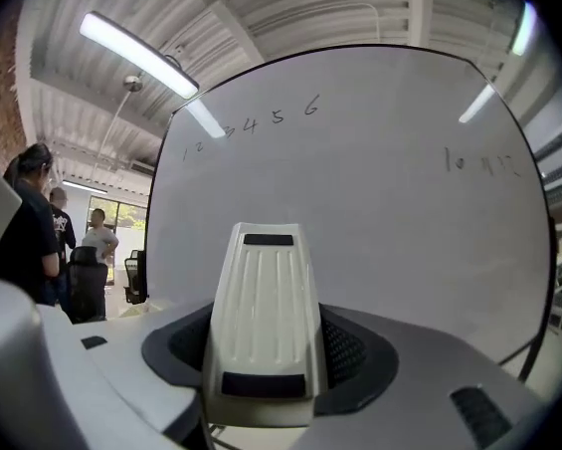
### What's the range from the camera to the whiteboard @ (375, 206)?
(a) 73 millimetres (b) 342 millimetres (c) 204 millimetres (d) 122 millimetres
(c)

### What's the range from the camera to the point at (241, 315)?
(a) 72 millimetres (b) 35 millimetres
(a)

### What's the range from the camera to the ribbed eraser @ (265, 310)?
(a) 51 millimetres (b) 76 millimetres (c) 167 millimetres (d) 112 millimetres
(b)

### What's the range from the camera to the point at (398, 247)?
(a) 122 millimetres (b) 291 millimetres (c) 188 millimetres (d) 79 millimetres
(c)

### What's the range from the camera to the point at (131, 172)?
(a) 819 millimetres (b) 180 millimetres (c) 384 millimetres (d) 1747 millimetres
(d)

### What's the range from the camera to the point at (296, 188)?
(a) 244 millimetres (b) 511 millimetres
(a)

